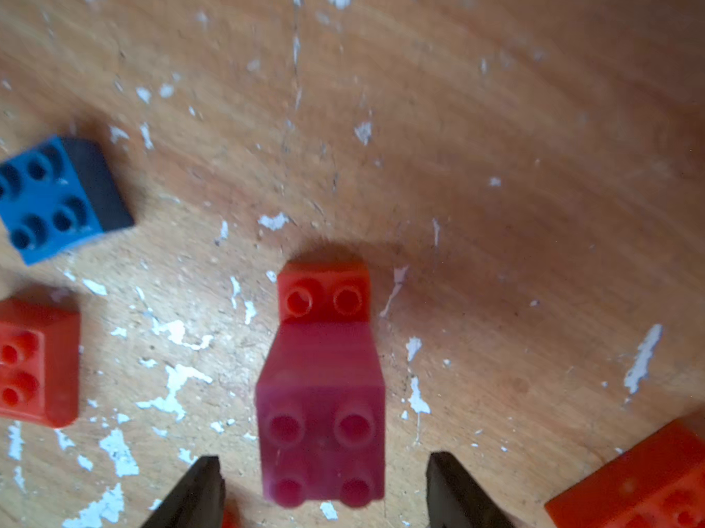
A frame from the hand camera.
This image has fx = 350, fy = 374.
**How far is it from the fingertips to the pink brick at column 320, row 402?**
2.7 cm

